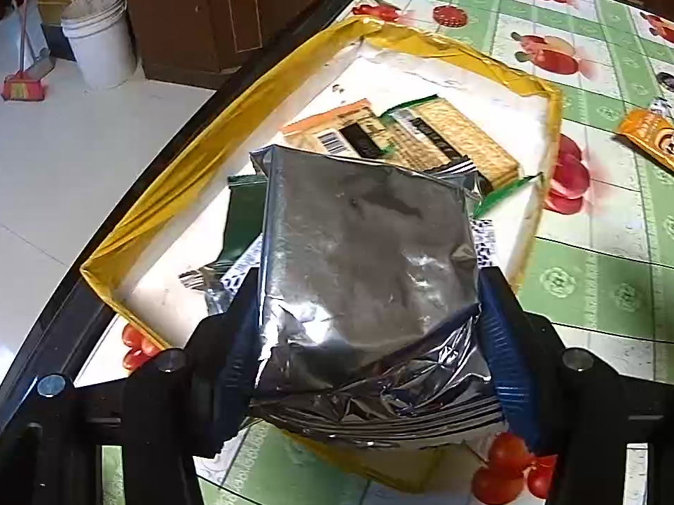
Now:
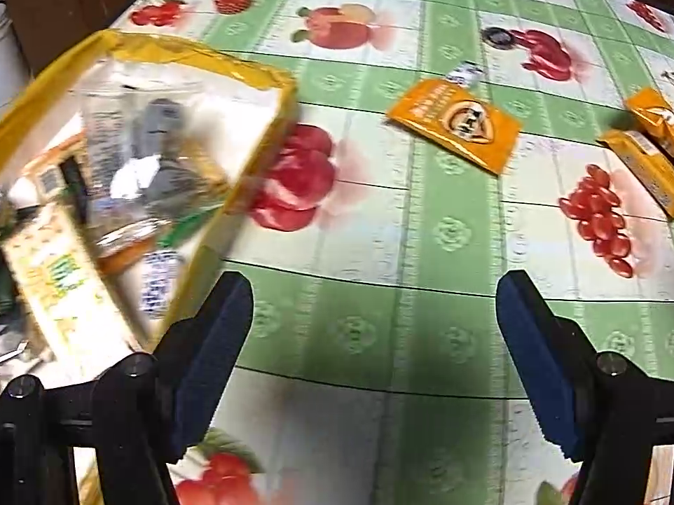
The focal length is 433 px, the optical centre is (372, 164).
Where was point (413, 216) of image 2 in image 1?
[648, 212]
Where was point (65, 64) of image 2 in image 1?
[325, 38]
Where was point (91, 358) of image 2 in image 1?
hidden
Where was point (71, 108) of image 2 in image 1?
[324, 82]
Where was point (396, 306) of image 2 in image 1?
[651, 277]
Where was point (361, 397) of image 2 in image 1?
[639, 345]
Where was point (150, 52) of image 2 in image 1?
[412, 44]
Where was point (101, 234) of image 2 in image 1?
hidden
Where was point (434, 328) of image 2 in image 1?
out of view
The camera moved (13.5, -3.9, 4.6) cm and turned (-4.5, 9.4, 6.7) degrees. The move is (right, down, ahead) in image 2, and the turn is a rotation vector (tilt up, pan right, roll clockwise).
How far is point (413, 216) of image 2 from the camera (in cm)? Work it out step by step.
Same point in image 1: (648, 212)
Lens distortion: too large to triangulate
Depth ~ 25.9 cm
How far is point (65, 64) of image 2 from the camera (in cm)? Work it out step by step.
Same point in image 1: (325, 38)
Lens distortion: too large to triangulate
Depth ~ 26.3 cm
